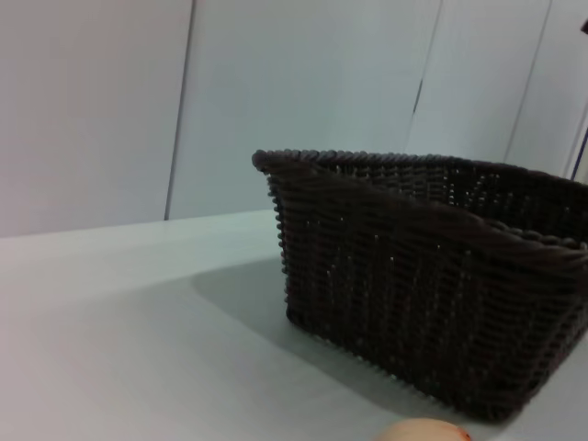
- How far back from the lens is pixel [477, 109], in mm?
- Roughly 765 mm.
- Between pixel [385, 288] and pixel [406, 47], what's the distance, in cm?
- Roughly 38.8 cm.
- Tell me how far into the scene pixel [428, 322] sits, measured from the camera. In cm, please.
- Roughly 30.1 cm.
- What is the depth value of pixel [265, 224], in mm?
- Roughly 552 mm.
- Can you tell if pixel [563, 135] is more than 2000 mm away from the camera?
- No.
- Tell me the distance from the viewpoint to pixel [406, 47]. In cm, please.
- Roughly 61.5 cm.
